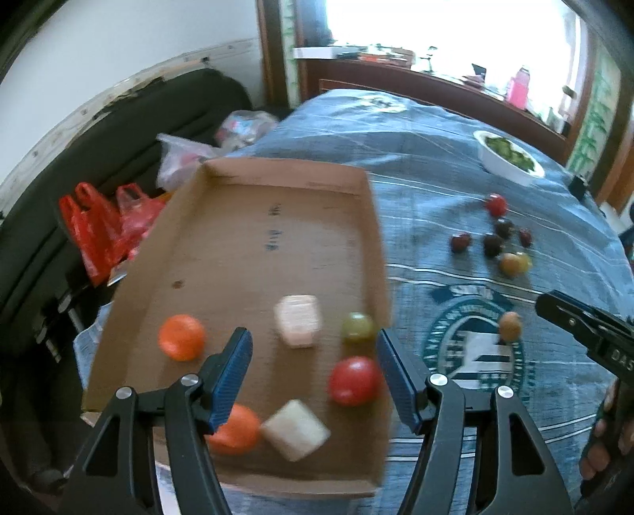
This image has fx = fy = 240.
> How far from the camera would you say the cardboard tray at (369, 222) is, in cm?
about 23.5 cm
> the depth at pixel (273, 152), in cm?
about 34.1 cm
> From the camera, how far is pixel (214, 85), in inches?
about 32.9 in
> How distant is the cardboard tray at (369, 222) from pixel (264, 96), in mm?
about 1493 mm
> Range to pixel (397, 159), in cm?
about 32.3 cm
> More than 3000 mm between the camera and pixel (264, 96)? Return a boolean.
false
